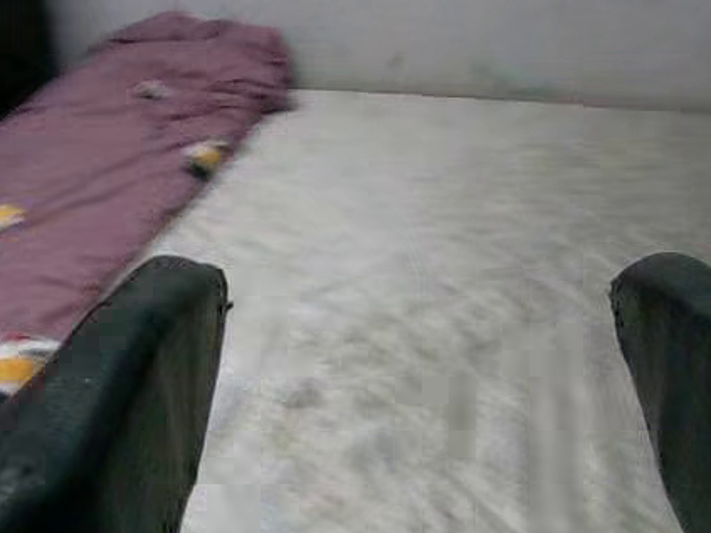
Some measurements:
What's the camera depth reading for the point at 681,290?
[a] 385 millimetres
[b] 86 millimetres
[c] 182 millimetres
[b] 86 millimetres
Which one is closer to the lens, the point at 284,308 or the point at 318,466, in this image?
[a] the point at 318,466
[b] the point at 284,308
[a] the point at 318,466
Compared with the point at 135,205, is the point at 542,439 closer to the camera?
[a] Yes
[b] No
[a] Yes
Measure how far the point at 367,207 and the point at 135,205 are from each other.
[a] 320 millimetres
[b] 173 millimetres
[a] 320 millimetres
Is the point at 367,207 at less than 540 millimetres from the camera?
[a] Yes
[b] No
[b] No
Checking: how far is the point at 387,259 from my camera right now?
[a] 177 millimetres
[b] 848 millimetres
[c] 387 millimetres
[b] 848 millimetres
